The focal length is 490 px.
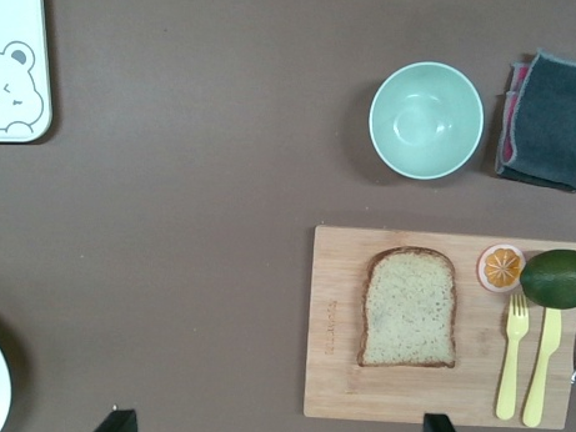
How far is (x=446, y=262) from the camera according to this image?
0.557m

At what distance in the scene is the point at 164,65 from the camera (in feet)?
1.883

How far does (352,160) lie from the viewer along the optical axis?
569mm

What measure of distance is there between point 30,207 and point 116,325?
0.571ft

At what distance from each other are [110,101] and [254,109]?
0.547ft

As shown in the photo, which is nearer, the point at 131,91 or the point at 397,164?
the point at 397,164

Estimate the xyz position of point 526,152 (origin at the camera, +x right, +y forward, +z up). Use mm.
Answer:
(265, 525, 70)

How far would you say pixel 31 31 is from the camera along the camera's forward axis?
22.60 inches

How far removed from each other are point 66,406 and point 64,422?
23 mm

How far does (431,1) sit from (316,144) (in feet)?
0.671

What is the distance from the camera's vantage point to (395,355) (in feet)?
1.876

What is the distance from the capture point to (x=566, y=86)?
53.3cm

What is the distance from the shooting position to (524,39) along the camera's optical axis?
547mm

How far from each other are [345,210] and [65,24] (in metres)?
0.383

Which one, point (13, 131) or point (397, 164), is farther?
point (13, 131)

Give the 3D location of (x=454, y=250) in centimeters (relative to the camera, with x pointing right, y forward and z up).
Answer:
(19.5, 55.6, -4.0)

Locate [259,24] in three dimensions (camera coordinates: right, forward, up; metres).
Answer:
(-0.032, 0.564, 0.216)

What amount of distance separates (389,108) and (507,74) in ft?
0.482

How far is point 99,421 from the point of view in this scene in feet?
2.015

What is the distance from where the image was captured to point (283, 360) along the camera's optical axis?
0.593m

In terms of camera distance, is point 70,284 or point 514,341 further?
point 70,284
